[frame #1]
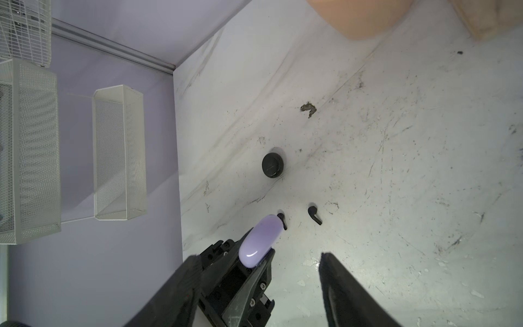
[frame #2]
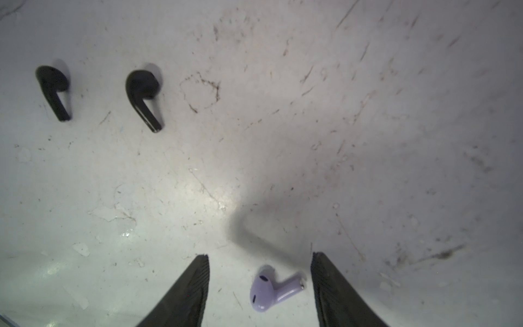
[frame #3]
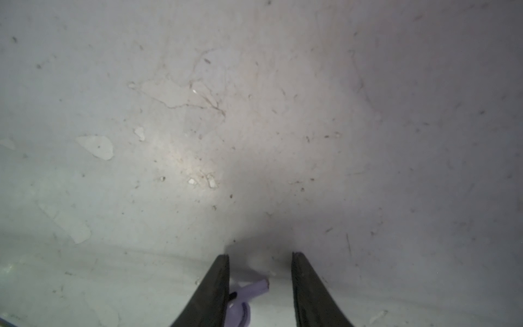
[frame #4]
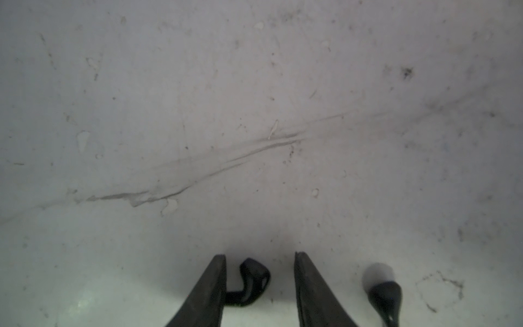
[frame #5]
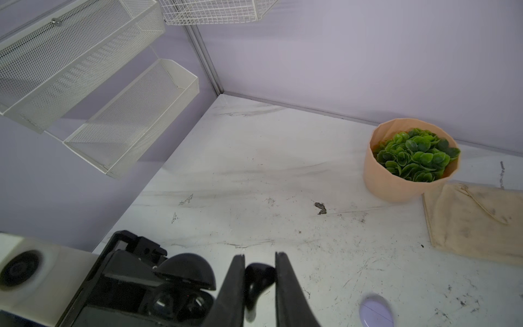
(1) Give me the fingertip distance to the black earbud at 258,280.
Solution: 0.8 centimeters
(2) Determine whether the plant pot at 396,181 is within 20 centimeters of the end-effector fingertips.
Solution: nope
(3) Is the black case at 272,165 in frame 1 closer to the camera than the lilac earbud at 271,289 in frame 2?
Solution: nope
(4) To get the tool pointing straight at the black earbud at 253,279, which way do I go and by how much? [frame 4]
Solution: 0.1 centimeters left, 1.0 centimeters down
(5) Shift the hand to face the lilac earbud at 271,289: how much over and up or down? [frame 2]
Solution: 0.9 centimeters right, 2.7 centimeters down
